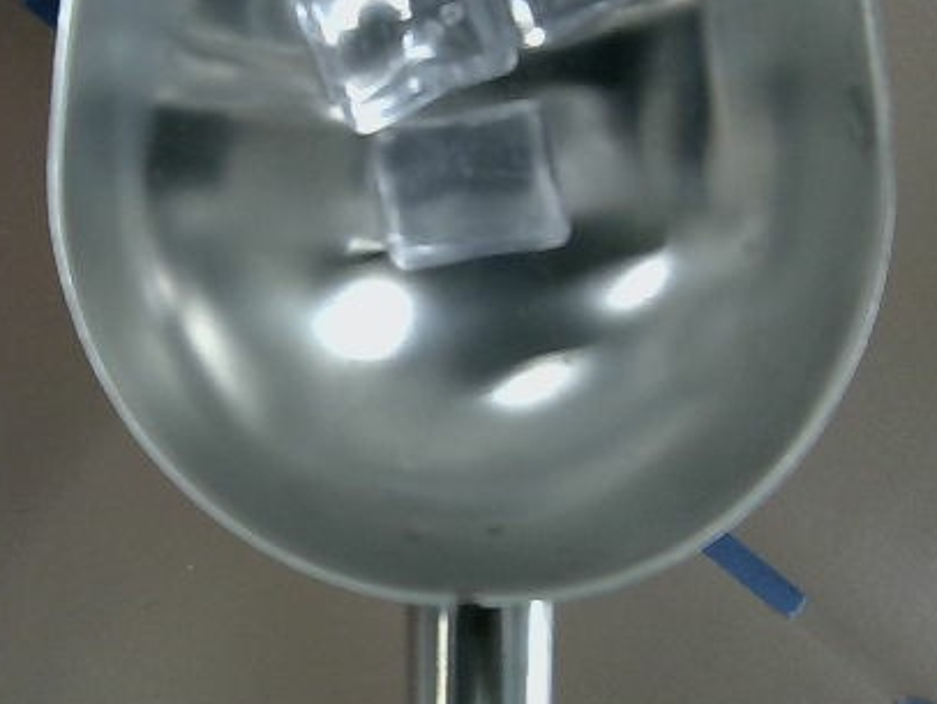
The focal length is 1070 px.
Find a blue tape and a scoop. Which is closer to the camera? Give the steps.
Blue tape: at (737, 562), depth ~ 33.7 cm
Scoop: at (490, 437), depth ~ 13.6 cm
Comparison: 13.6 < 33.7
Closer: scoop
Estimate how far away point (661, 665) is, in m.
0.343
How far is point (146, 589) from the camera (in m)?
0.324
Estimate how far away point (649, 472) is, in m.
0.135
